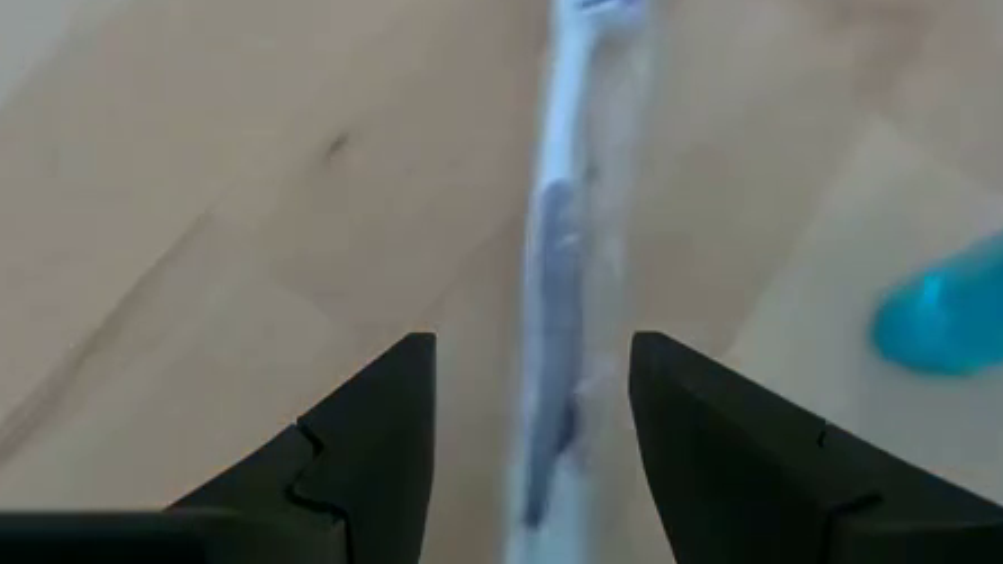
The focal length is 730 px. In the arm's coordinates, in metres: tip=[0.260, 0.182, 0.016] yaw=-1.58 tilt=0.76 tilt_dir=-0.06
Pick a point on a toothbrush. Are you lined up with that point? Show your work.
Toothbrush: pixel (599, 1)
Going straight down, the gripper lands at: (515, 385)
Gap right in the image ≈ 0.020 m
Gap up in the image ≈ 0.080 m
Image right, in the arm's axes = (cos(yaw), sin(yaw)) = (cos(-1.58), sin(-1.58)) = (-0.009, -1.000)
Image up, in the arm's axes = (-sin(yaw), cos(yaw)) = (1.000, -0.009)
Move = gap right · image right + gap up · image up = 0.020 · (-0.009, -1.000) + 0.080 · (1.000, -0.009) = (0.080, -0.021) m
Goal = tip + move = (0.260, 0.182) + (0.080, -0.021) = (0.340, 0.161) m
Distance to move = √(0.080² + (-0.021)²) = 0.083 m
Lined up (within 0.02 m)? 0.083 ≥ 0.02, so no
